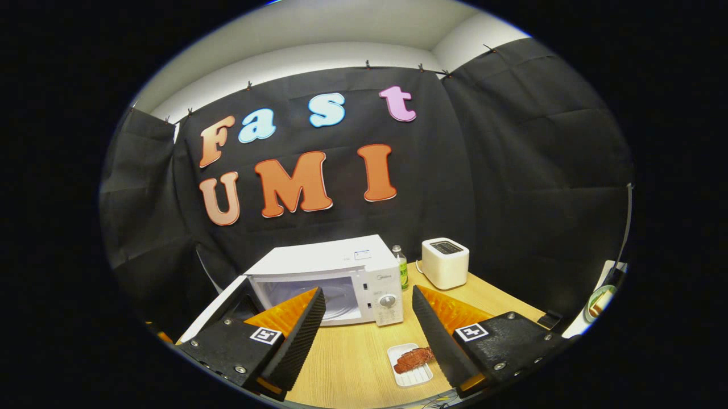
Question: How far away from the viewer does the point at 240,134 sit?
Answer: About 30.0 in.

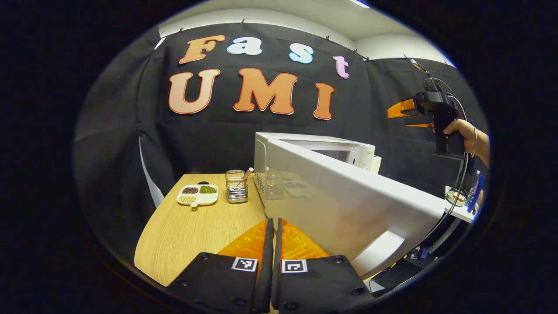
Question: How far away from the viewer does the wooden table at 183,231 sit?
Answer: About 10.0 in.

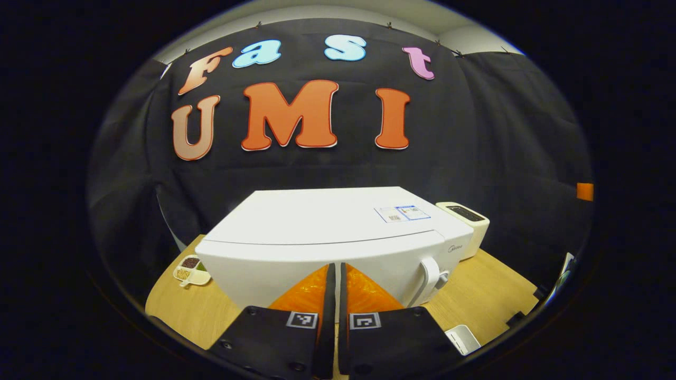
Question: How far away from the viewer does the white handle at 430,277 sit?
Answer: About 6.6 in.

